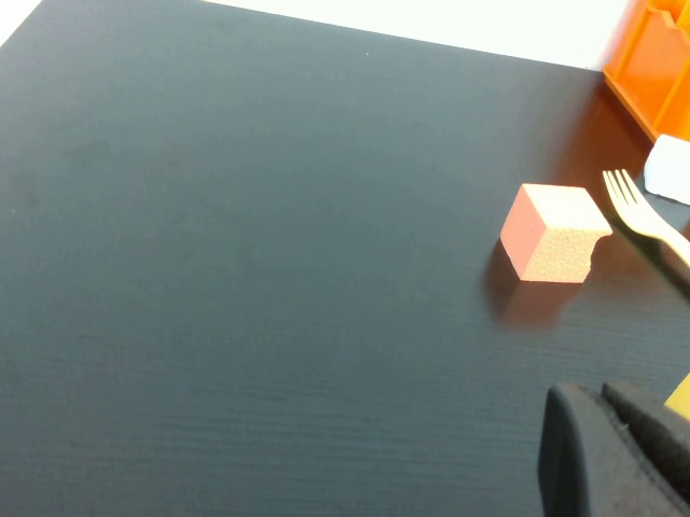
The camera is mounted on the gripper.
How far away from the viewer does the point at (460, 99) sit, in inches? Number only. 20.1
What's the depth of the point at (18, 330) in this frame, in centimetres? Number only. 26.9
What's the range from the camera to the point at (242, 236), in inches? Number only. 13.4
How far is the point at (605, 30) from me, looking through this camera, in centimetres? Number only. 58.2
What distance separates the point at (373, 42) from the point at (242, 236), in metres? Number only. 0.302
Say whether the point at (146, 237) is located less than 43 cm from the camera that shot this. Yes.
